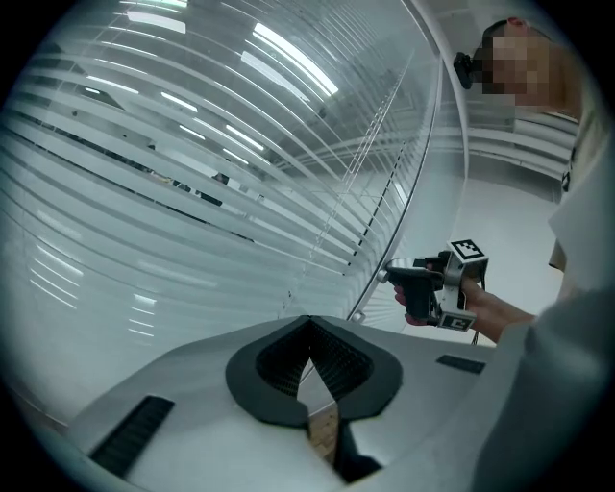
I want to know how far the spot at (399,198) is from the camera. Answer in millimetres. Looks like 293 millimetres.
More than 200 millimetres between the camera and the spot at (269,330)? no
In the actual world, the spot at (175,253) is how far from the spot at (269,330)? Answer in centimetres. Roughly 11.6 centimetres.
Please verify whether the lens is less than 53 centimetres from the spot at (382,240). yes
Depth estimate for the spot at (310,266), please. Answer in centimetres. It's 23.0 centimetres away.
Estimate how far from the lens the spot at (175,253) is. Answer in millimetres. About 109 millimetres from the camera.
